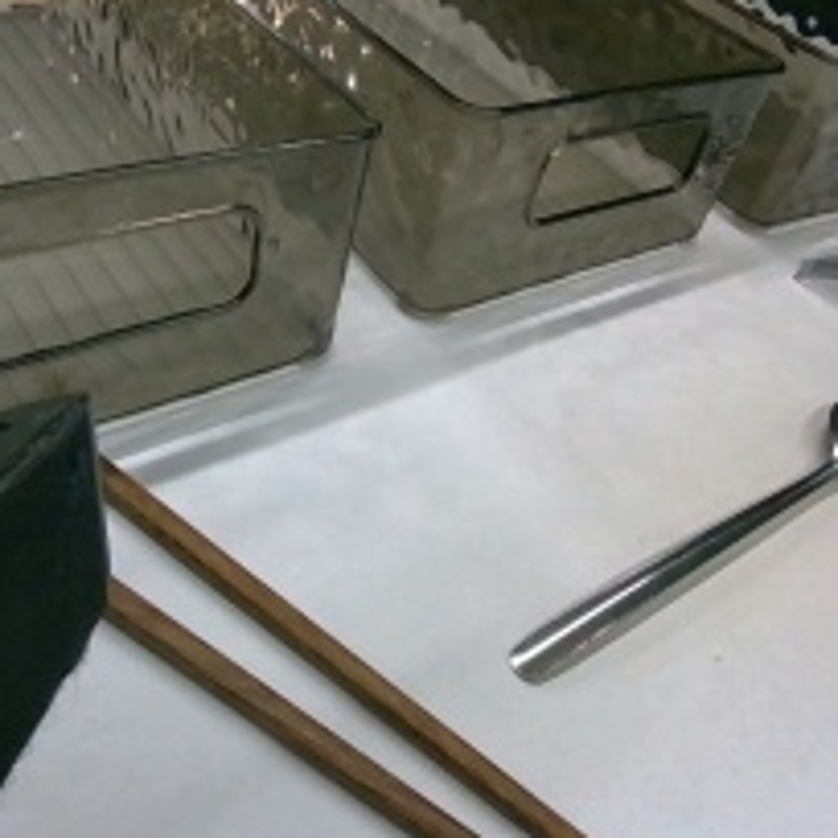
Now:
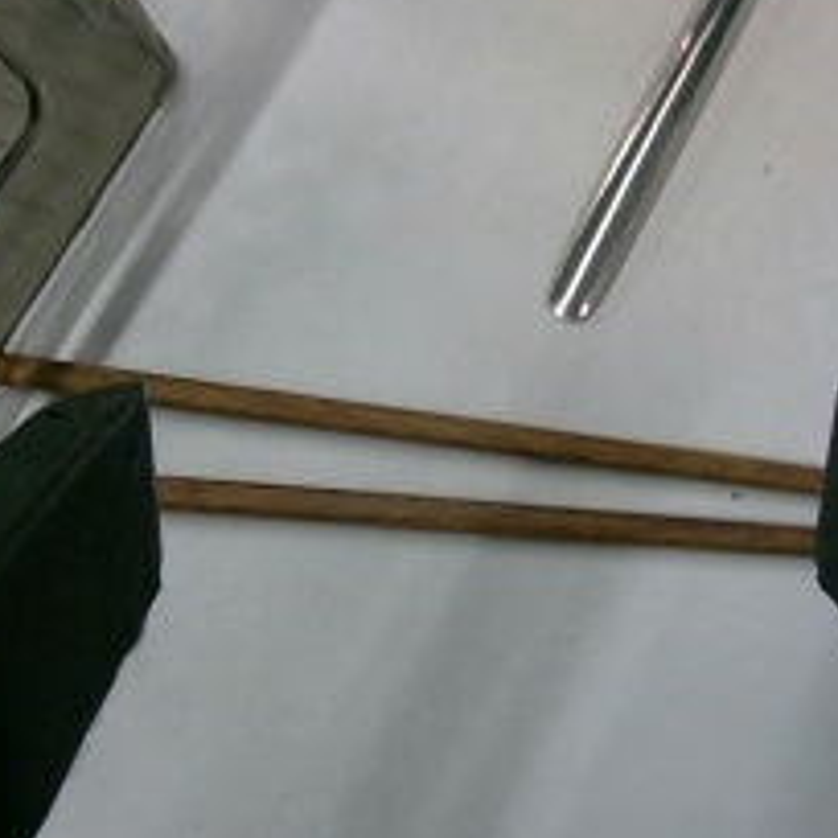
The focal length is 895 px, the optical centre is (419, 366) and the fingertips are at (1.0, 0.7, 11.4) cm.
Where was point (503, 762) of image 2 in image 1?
out of view
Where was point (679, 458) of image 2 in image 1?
[565, 830]
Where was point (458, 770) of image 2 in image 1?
out of view
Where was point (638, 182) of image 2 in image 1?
[618, 609]
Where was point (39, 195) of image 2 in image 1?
[175, 357]
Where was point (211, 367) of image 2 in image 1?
[224, 540]
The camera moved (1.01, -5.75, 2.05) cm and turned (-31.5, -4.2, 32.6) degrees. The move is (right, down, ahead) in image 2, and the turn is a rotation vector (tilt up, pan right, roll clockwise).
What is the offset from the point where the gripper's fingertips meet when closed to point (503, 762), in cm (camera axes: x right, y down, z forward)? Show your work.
In image 1: out of view, so can't triangulate
Depth ≈ 16.2 cm
Right of the camera = (x - centre x) × depth / focal length = (503 - 419) × 16.2 / 895 = 1.5 cm
Down from the camera = (y - centre y) × depth / focal length = (762 - 366) × 16.2 / 895 = 7.2 cm
From the fingertips = (right, down, depth) - fingertips = (1.5, 7.2, 16.2) - (1.0, 0.7, 11.4) = (0.5, 6.5, 4.8) cm
Between the fingers? no
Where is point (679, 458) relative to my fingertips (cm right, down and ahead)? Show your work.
In image 1: (565, 830)
Lens distortion: small
Corrected for the turn = (565, 830) rotated by (31.5, 4.2, -32.6) degrees = (696, 173)
Shift in y = 173 - 458 = -285 px
Pixels from centre = 173 - 366 = -193 px
Depth = (focal length × move down - pixels from centre × move ahead) / shift = (895 × (-5.75) - (-193) × 2.05) / (-285) = (-5146.25 - (-395.65)) / (-285) = -4750.6 / (-285) = 16.7 cm
Right of the camera = (x - centre x) × depth / focal length = (679 - 419) × 16.7 / 895 = 4.9 cm
Down from the camera = (y - centre y) × depth / focal length = (458 - 366) × 16.7 / 895 = 1.7 cm
From the fingertips = (right, down, depth) - fingertips = (4.9, 1.7, 16.7) - (1.0, 0.7, 11.4) = (3.9, 1.0, 5.3) cm
Between the fingers? no
